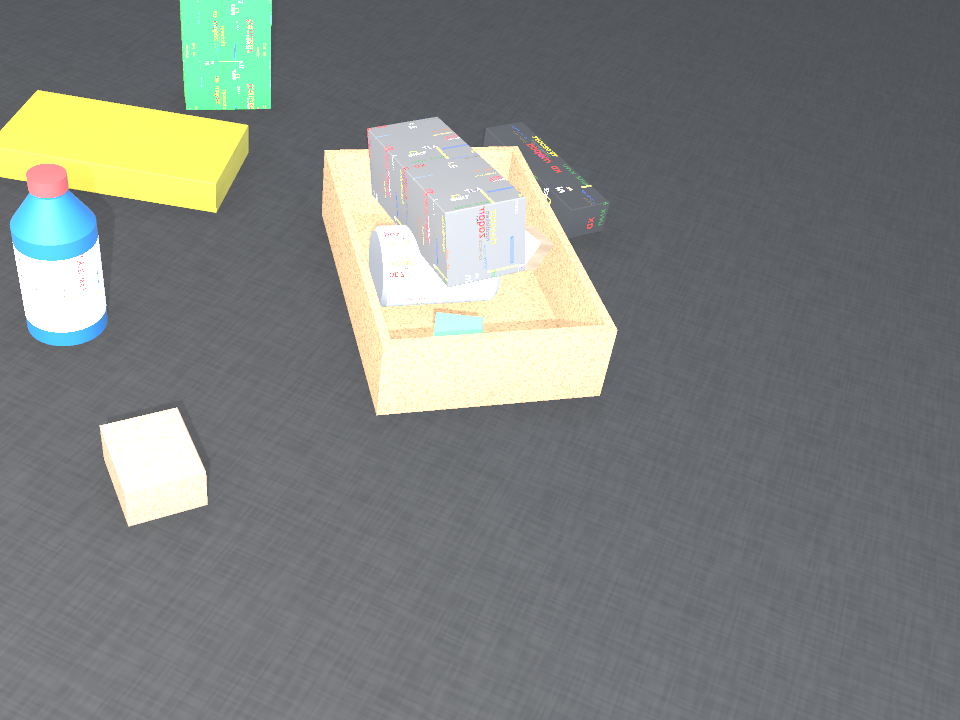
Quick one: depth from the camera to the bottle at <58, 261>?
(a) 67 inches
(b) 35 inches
b

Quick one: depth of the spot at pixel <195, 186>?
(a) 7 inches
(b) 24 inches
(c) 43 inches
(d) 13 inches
c

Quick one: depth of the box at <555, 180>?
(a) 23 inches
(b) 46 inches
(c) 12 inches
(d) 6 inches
b

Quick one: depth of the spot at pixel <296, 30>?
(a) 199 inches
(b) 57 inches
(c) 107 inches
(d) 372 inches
b

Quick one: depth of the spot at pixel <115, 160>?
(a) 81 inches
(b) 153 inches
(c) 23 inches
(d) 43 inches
d

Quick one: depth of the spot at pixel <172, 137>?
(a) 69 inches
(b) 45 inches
b

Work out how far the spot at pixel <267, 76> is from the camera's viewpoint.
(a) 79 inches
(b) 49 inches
b

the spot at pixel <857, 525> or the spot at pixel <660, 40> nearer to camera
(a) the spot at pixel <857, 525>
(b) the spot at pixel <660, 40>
a

